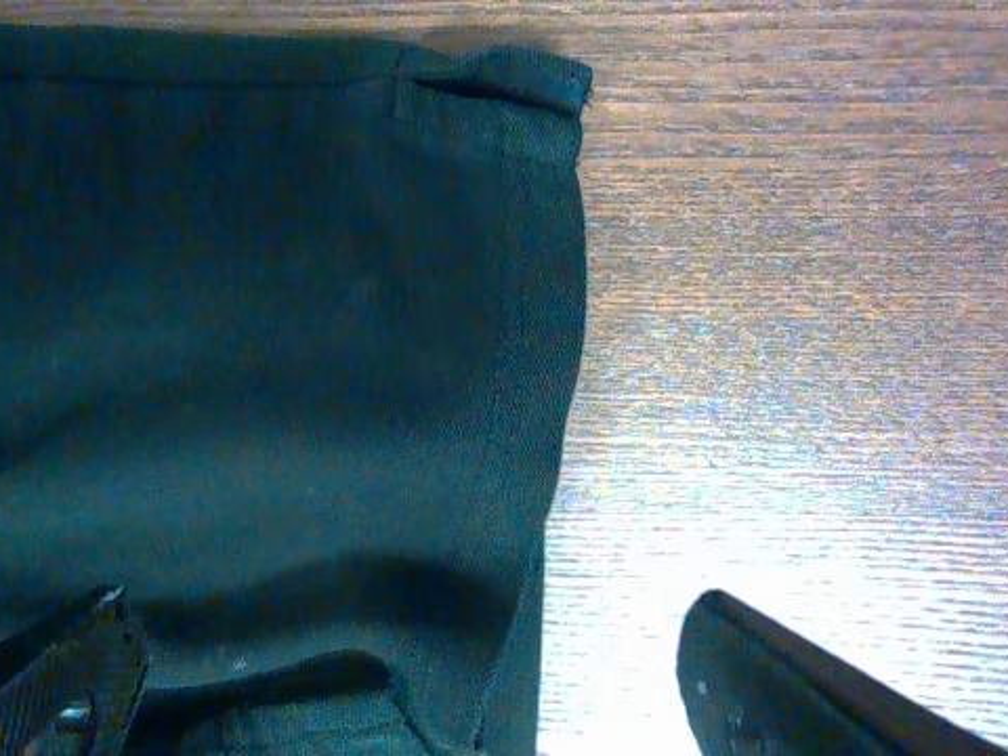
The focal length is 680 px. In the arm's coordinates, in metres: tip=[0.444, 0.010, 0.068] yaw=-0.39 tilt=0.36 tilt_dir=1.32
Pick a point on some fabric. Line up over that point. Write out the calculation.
Fabric: pixel (166, 269)
Where the gripper would land: (426, 499)
Offset right in the picture ~ -0.063 m
Offset up in the picture ~ 0.055 m
Picture right, in the arm's axes = (cos(yaw), sin(yaw)) = (cos(-0.39), sin(-0.39)) = (0.925, -0.380)
Picture up, in the arm's axes = (-sin(yaw), cos(yaw)) = (0.380, 0.925)
Move = offset right * picture right + offset up * picture up = -0.063 * (0.925, -0.380) + 0.055 * (0.380, 0.925) = (-0.037, 0.075) m
New position = tip + move = (0.444, 0.010) + (-0.037, 0.075) = (0.407, 0.085) m
Distance to move = sqrt((-0.037)**2 + 0.075**2) = 0.084 m
Lined up to begin with (within 0.02 m)? 0.084 >= 0.02, so no
